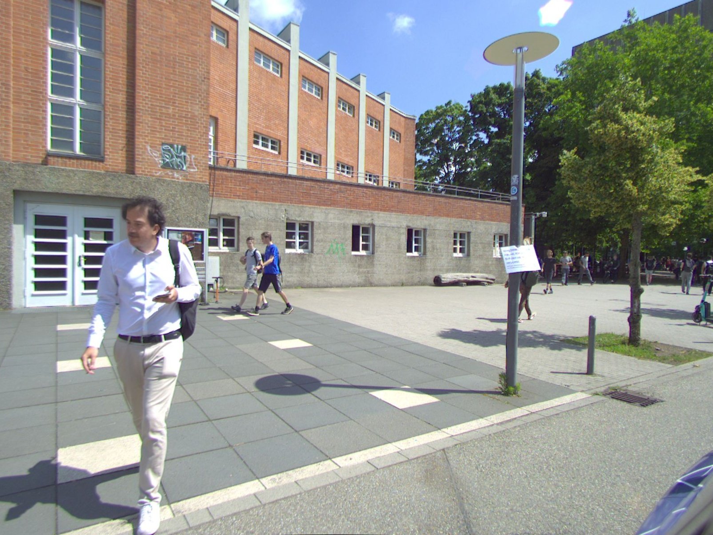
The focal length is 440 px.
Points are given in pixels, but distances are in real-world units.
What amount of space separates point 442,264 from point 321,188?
7.17 meters

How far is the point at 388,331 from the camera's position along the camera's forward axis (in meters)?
8.47

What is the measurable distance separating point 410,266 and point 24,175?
14.3 m

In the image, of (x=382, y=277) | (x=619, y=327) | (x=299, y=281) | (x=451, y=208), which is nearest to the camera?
(x=619, y=327)

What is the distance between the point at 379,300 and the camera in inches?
527

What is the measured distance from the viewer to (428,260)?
66.5ft

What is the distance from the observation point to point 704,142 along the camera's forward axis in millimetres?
28799

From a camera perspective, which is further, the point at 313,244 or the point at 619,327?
the point at 313,244

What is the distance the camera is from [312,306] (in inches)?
454

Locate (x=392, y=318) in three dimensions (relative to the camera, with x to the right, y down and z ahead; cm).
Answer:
(81, 112, 1008)

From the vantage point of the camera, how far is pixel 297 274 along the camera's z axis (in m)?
16.4

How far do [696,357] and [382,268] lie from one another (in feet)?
39.9

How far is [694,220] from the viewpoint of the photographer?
26.7 meters

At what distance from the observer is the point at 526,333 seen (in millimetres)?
8928

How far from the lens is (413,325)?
922cm

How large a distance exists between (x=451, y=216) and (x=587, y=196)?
1274 centimetres

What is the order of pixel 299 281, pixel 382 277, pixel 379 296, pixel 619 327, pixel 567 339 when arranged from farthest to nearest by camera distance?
1. pixel 382 277
2. pixel 299 281
3. pixel 379 296
4. pixel 619 327
5. pixel 567 339

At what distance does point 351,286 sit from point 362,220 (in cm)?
268

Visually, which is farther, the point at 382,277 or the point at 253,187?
the point at 382,277

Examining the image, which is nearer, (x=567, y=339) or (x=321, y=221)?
(x=567, y=339)

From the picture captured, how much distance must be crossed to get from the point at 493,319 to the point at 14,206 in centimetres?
1104

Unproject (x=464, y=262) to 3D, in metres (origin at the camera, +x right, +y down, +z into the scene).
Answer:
(5.19, -0.24, 21.62)

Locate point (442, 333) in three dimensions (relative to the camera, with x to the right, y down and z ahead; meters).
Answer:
(1.64, 1.21, 8.59)
